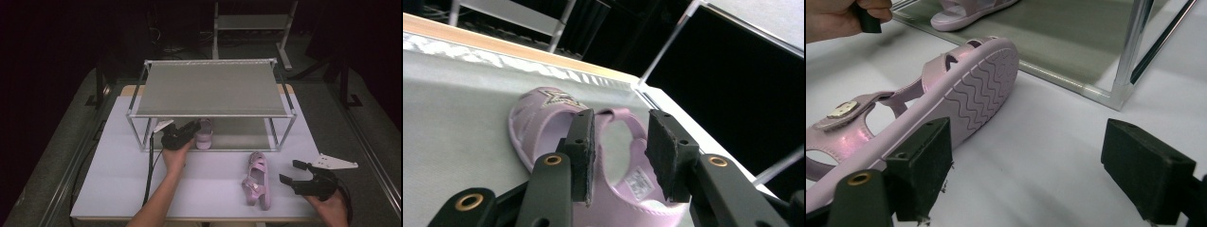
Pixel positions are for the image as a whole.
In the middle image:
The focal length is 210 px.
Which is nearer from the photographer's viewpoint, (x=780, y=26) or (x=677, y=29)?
(x=780, y=26)

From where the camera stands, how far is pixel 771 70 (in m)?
0.757

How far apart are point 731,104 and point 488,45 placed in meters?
0.919

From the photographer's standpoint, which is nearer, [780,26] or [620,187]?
[620,187]

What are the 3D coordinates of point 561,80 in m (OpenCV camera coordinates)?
(-0.059, -0.046, 0.295)

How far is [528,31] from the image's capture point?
1.690m

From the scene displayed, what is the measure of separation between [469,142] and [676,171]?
0.145 metres

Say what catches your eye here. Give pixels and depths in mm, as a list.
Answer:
- pink sandal [544, 113]: 159 mm

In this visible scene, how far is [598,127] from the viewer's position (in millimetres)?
107

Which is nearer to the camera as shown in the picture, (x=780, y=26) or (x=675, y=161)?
(x=675, y=161)

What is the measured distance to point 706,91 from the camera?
95.0 cm

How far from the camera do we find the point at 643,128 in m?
0.153

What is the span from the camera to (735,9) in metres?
0.329

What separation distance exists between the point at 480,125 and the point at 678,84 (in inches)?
39.84

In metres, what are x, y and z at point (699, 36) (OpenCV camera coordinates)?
(0.437, -0.351, 0.947)

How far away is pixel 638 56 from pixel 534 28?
0.865 metres

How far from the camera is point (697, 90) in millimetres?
980

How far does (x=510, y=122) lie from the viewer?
0.174 meters
